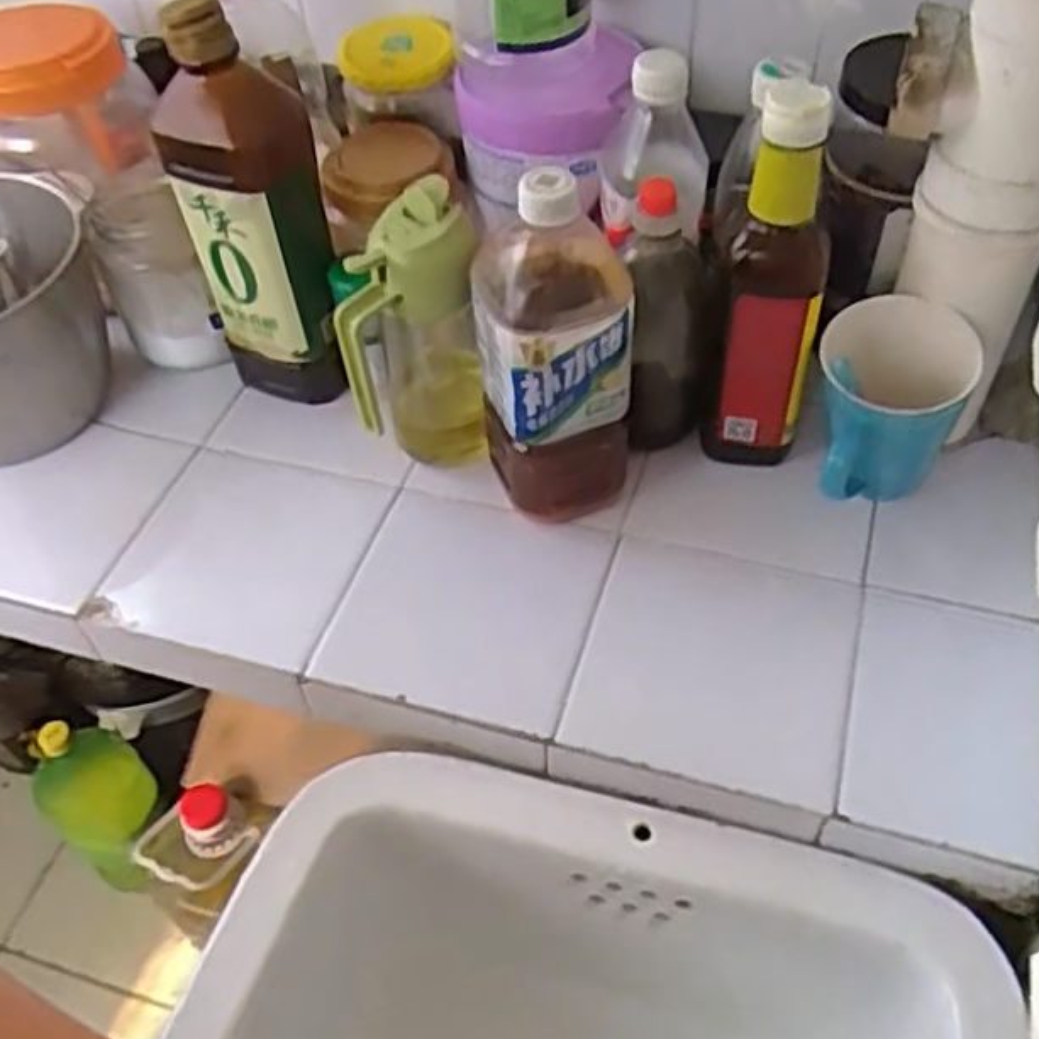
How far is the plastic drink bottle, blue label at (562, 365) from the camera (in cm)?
60.1
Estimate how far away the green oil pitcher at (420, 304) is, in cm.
64.8
